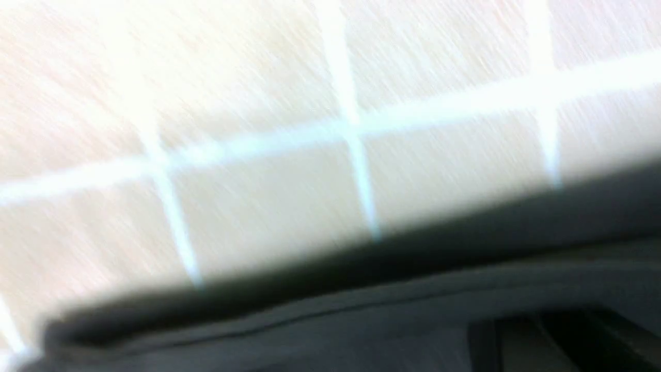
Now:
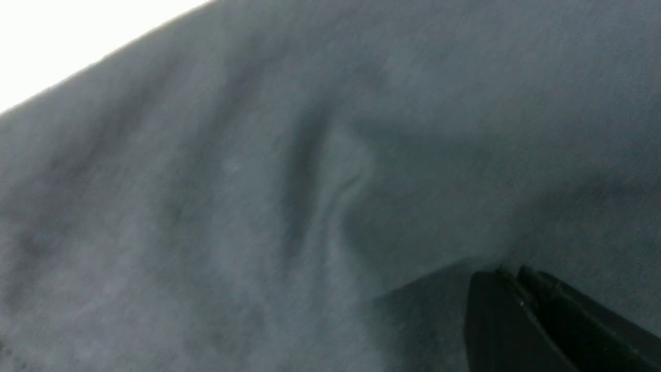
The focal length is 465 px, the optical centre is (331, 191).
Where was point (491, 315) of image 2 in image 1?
on the gripper
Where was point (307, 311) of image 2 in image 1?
out of view
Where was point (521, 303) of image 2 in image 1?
on the gripper
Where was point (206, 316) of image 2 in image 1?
out of view
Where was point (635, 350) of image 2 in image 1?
on the gripper
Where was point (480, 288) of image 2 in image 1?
on the gripper
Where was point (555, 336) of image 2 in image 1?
on the gripper
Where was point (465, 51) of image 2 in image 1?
out of view
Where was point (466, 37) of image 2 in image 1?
out of view
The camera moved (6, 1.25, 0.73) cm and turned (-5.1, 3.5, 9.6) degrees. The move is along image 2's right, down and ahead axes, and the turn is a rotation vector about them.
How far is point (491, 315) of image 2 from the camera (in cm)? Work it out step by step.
Match in image 1: it moves with the camera, so can't triangulate
Depth by eye ≈ 10.3 cm
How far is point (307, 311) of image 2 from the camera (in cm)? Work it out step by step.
Match in image 1: out of view, so can't triangulate
Depth by eye ≈ 12.6 cm
